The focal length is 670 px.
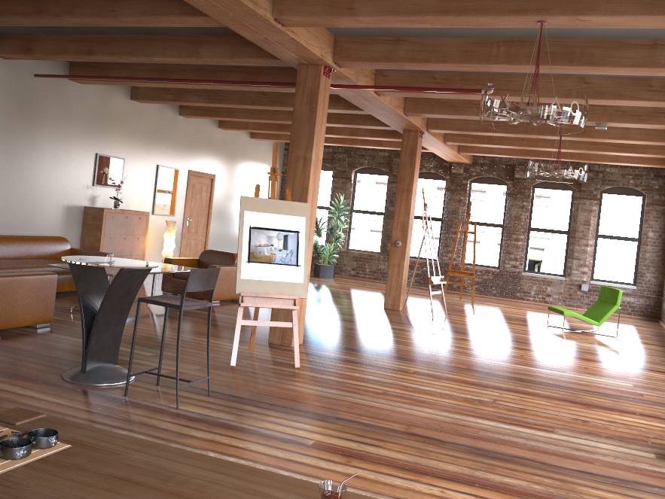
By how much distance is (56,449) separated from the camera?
2.31 m

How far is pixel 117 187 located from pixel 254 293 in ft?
20.4

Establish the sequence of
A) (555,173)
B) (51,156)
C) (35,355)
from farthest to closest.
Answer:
(51,156) → (555,173) → (35,355)

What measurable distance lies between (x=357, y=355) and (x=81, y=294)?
3.09m

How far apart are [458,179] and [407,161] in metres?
4.71

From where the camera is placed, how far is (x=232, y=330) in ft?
26.0

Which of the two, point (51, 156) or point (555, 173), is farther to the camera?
point (51, 156)

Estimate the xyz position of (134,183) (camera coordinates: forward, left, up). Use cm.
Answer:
(1202, 355, 119)

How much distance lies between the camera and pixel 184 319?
835 centimetres

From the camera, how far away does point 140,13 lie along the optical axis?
20.5 feet

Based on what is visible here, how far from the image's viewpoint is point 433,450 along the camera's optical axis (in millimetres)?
4394

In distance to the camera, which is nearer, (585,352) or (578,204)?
(585,352)

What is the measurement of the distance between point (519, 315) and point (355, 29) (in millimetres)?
7545

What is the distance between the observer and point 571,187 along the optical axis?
15069 mm

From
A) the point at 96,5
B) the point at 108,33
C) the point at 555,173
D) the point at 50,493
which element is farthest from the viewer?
the point at 555,173

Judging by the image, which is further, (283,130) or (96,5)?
(283,130)

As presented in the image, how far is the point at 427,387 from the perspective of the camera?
6089 mm

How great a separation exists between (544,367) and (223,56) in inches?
202

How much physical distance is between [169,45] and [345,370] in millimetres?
4352

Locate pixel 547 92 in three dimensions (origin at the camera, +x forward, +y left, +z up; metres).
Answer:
(4.69, -1.53, 1.12)

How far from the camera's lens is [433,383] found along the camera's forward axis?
6290mm

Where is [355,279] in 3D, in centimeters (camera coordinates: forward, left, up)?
(1665, -57, -75)

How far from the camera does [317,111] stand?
7185mm
